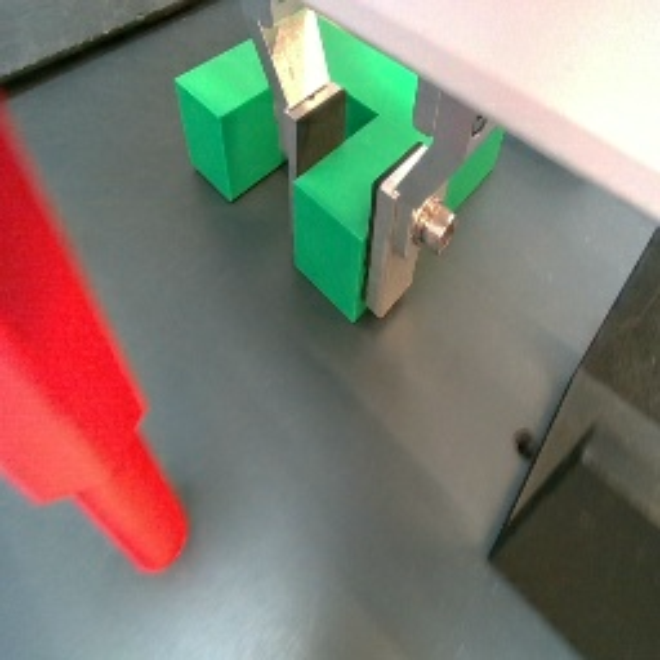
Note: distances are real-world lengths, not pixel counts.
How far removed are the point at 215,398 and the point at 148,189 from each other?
91mm

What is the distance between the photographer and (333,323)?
0.14 metres

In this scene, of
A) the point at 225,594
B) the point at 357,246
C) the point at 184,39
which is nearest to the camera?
the point at 225,594

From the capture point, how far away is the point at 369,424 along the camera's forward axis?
0.12 metres

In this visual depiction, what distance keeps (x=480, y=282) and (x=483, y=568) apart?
0.264ft

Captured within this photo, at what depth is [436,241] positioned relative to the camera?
0.12 m

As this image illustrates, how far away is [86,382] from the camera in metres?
0.06

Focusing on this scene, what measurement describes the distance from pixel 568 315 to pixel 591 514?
91mm

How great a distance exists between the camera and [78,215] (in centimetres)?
16.8

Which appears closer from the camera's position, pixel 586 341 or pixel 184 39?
pixel 586 341

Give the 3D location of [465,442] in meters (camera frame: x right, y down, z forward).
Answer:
(0.044, 0.025, 0.123)

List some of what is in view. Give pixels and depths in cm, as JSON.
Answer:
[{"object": "red peg", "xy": [68, 336], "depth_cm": 5.4}]

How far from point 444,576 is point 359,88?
150 millimetres

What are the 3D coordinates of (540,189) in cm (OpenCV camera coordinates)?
(9.9, -4.9, 18.3)

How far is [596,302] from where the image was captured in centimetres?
15.1

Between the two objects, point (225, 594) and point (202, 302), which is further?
point (202, 302)

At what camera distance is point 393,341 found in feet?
0.46

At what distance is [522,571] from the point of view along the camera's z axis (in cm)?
9.6
